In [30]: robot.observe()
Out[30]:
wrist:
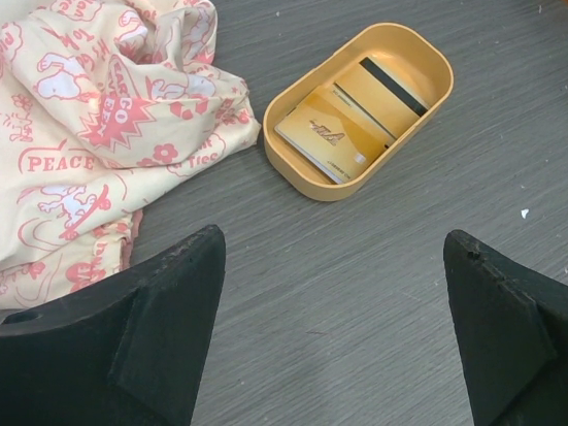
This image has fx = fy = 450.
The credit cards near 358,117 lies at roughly 416 mm from the camera.
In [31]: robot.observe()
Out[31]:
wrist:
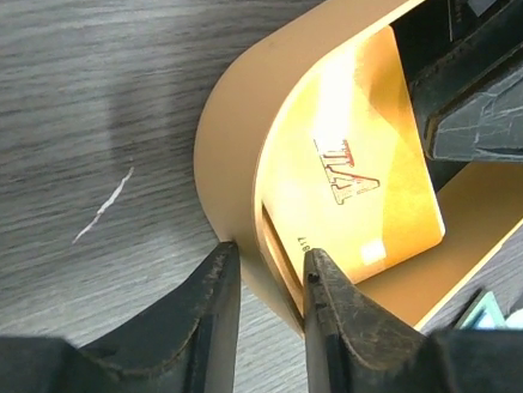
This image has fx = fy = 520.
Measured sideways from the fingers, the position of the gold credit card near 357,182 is 28 mm right.
